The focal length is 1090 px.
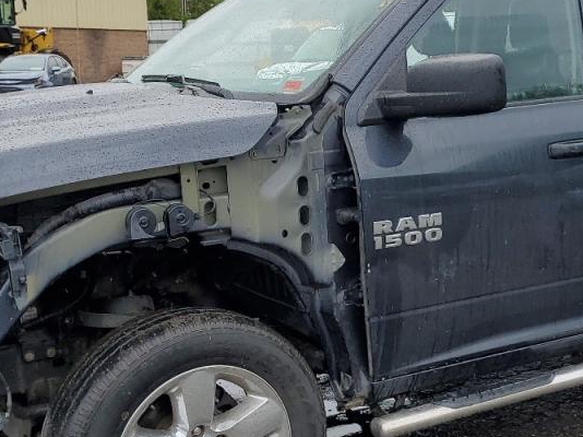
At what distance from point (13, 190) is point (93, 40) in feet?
141

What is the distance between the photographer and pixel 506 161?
3.75 metres

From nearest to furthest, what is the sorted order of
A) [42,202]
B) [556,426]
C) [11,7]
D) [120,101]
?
[42,202]
[120,101]
[556,426]
[11,7]

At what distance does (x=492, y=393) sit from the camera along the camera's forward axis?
3.79 metres

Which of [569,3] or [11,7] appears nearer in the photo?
[569,3]

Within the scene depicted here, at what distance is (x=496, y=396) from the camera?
12.4 feet

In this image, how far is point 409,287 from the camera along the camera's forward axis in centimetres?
363

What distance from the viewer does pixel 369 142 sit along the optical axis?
3537 millimetres

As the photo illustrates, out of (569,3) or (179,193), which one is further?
(569,3)

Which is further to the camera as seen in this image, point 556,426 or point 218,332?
point 556,426

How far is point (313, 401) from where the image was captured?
3486 millimetres

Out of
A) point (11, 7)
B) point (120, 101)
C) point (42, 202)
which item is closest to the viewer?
point (42, 202)

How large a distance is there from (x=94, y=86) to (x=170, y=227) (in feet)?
4.40

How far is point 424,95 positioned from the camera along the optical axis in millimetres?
3465

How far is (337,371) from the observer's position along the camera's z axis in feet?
12.2

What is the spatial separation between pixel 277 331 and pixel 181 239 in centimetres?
57

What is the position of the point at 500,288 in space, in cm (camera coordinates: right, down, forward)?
(74, 25, 381)

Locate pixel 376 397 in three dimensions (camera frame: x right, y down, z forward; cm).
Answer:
(29, 61, 374)

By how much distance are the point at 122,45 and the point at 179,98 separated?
4367 cm

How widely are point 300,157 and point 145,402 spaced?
0.90m

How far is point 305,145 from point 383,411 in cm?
122

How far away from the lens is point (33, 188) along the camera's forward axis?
311cm

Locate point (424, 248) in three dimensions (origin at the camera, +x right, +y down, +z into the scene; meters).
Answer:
(0.44, 0.10, 3.62)
